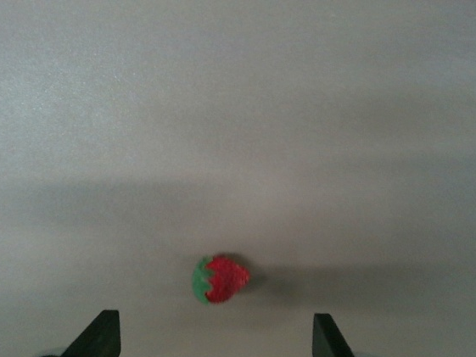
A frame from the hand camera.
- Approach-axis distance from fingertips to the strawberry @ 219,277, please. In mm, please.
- Approximately 39 mm.
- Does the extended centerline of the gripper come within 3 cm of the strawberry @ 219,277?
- yes
